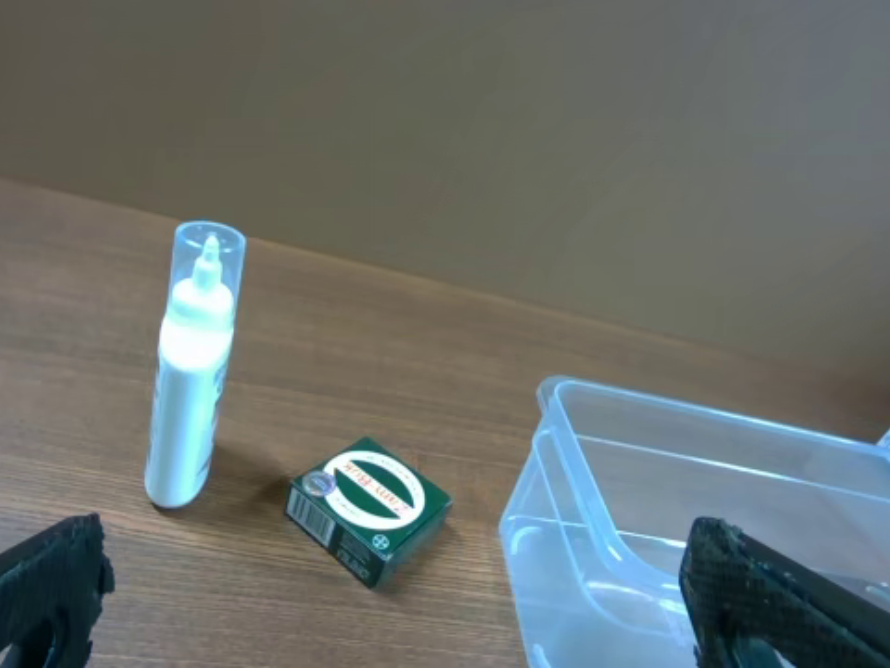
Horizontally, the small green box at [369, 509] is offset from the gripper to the left.
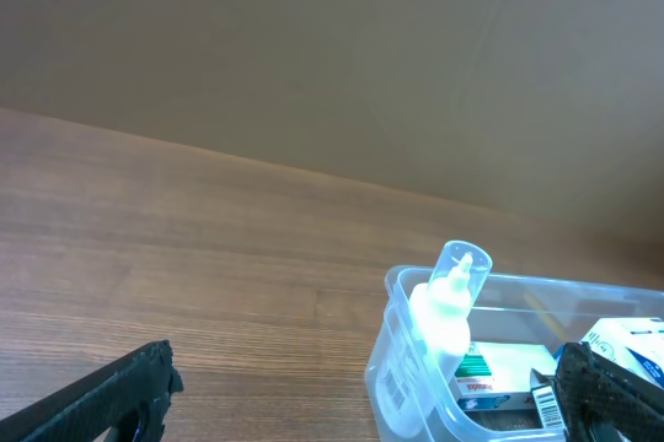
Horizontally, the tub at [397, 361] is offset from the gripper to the right.
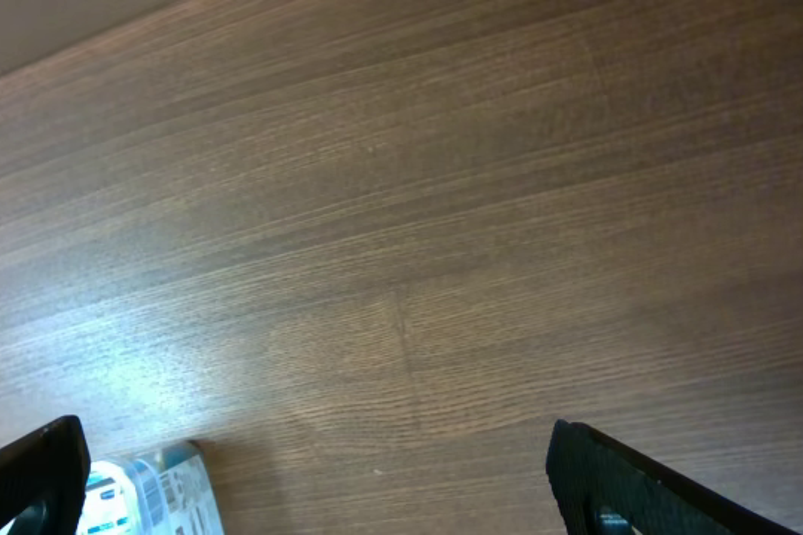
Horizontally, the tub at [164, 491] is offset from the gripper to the left.
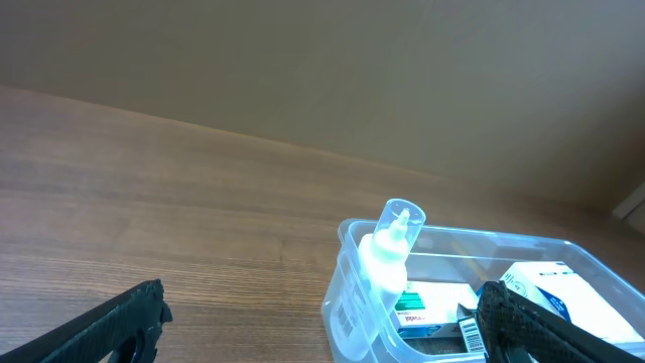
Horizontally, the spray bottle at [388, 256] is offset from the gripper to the right.
